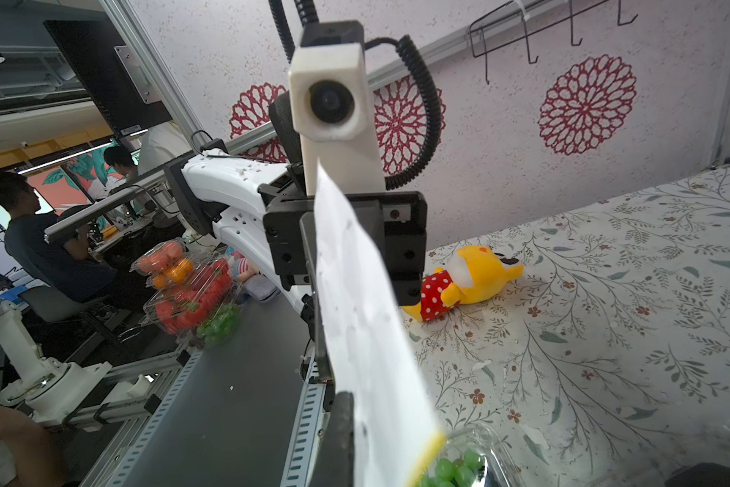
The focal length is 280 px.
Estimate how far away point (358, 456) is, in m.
0.068
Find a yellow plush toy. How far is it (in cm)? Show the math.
Pixel: (477, 273)
Opposite edges: (414, 318), (500, 254)
Size in the image = sqrt((500 - 414)^2 + (318 - 254)^2) = 107 px
Actual size ≈ 17.4 cm
Distance from the camera = focal length * actual size / size in the image = 280 * 17.4 / 107 = 45.5 cm
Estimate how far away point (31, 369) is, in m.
0.688
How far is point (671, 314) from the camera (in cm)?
37.0
